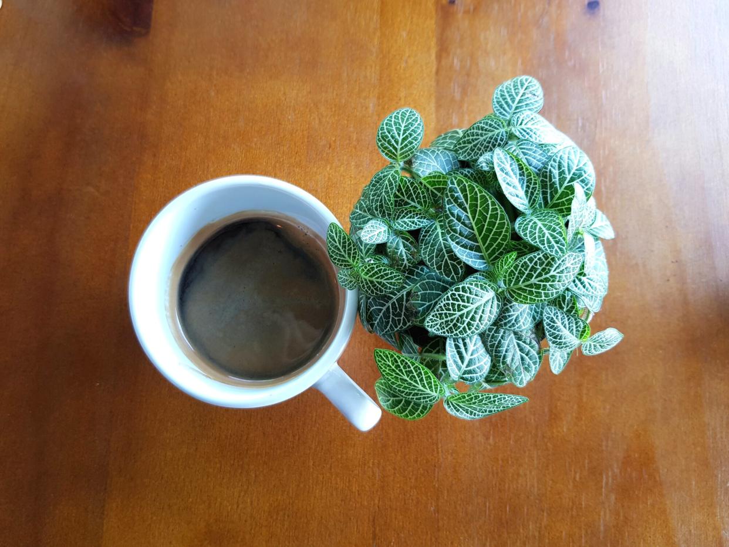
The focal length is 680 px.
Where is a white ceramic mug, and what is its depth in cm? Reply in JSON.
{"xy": [157, 297], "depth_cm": 28.0}
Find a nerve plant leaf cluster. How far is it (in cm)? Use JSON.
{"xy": [476, 257], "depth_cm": 23.5}
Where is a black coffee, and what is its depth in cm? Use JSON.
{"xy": [258, 297], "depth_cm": 30.5}
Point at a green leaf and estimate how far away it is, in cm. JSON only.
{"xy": [475, 223], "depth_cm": 23.1}
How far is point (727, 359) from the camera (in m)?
0.34
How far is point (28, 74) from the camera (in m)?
0.35
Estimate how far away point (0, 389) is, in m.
0.34
